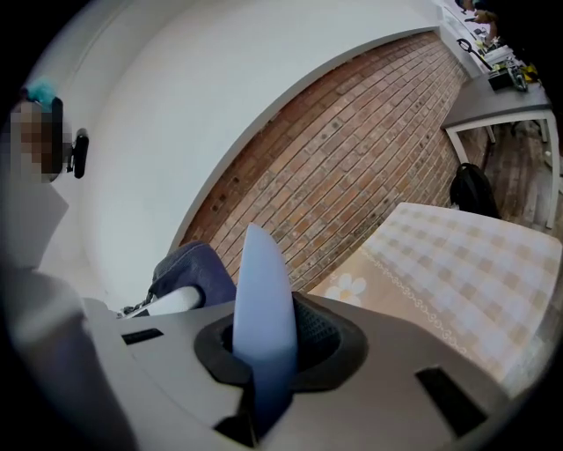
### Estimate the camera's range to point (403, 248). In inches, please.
14.3 in

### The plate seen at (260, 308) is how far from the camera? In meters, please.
0.071 m

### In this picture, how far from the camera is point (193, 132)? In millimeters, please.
457 mm

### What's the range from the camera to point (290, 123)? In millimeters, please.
577 mm

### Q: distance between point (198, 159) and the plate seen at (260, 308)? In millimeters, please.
648 mm

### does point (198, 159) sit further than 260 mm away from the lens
yep

